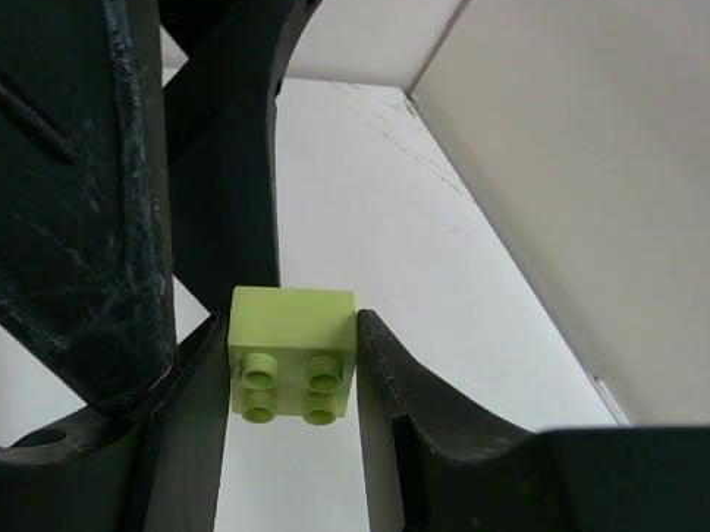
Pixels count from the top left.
point 200,154 distance to camera (m):
0.169
point 113,28 distance to camera (m):
0.074
point 533,285 distance to camera (m):
0.735
point 646,93 distance to camera (m):
0.622
